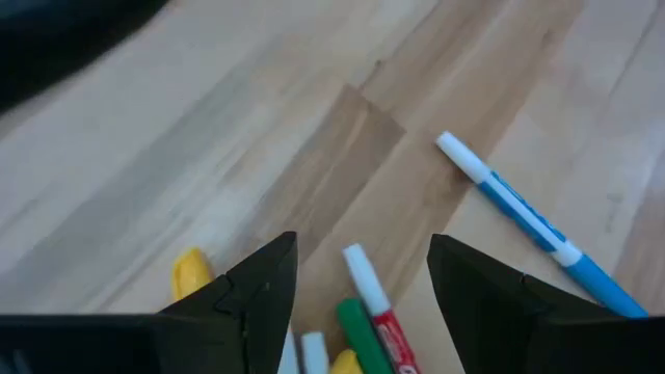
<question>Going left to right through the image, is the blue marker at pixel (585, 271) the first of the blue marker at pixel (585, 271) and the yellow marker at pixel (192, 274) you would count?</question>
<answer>no</answer>
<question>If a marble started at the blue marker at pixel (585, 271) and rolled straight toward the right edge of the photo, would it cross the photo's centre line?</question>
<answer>no</answer>
